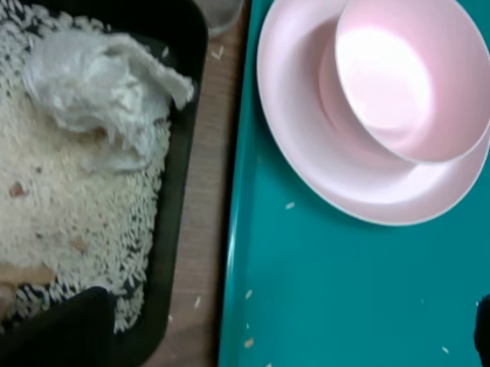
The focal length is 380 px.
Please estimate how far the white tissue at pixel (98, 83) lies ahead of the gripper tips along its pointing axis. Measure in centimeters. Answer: Approx. 9.8 centimeters.
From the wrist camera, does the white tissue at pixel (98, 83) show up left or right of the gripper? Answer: I'd say left.
